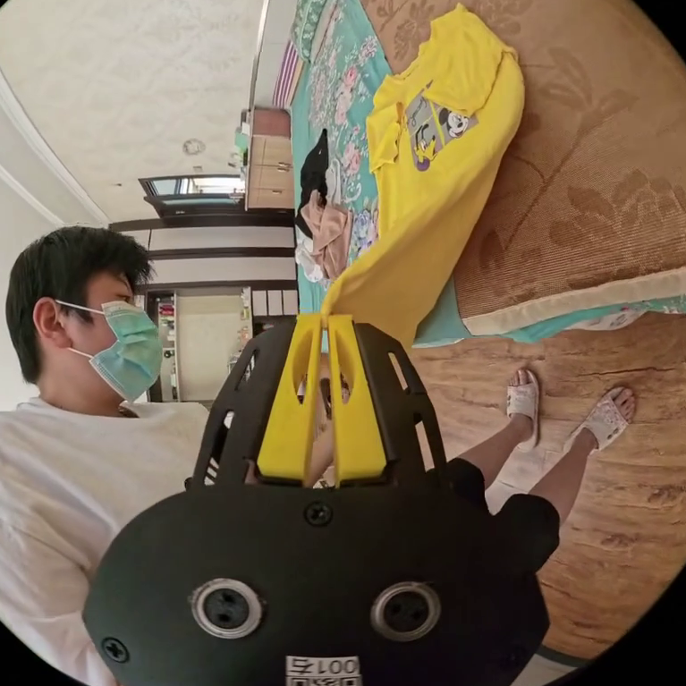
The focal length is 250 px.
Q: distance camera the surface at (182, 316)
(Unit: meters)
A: Around 3.73 m
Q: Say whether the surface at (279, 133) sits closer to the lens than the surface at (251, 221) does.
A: Yep
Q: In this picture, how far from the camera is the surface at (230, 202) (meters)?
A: Around 3.21 m
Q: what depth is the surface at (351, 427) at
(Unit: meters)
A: Around 0.07 m
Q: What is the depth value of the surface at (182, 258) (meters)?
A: Around 3.48 m
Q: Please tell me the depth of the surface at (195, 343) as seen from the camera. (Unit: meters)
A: Around 3.82 m
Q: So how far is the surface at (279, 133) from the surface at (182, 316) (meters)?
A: Around 3.27 m
